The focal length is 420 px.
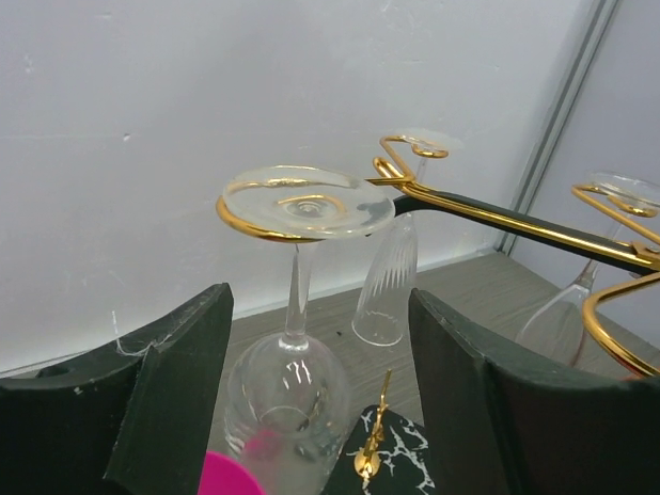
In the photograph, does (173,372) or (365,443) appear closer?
(173,372)

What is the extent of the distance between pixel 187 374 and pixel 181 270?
418mm

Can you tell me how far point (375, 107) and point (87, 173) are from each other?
13.38 inches

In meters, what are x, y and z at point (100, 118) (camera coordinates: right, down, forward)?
(-0.207, -0.116, 0.373)

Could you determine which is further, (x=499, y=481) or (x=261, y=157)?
(x=261, y=157)

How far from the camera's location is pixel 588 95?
70.7 cm

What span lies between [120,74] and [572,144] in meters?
0.722

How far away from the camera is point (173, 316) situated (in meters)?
0.109

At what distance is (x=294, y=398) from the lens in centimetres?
20.4

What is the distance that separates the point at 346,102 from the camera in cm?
50.7

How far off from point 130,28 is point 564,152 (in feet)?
2.357

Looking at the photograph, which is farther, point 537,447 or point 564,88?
point 564,88

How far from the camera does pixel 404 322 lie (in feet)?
1.728

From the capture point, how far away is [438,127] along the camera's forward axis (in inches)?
24.14

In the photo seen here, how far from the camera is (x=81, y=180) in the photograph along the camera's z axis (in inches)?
15.26

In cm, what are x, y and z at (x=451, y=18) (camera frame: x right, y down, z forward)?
(15.5, -29.3, 53.2)

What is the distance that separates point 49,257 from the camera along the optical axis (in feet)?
1.326
